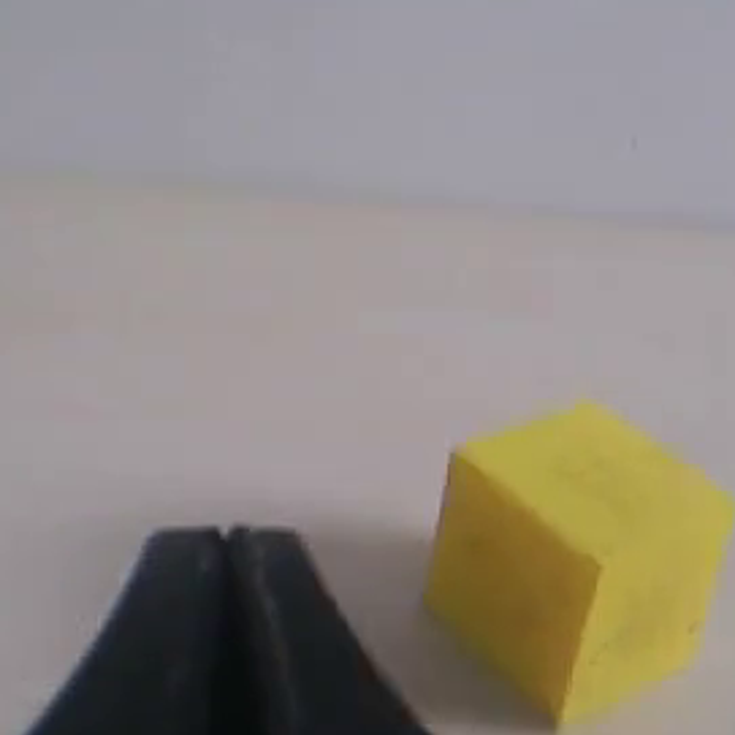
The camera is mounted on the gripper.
Question: Would the yellow cube make it through a 4 centimetres-wide passage? (yes/no)
Answer: No

Question: How far into the scene is the yellow cube, counting from the camera? Say it as you would aloud.
Answer: Thirty-seven centimetres

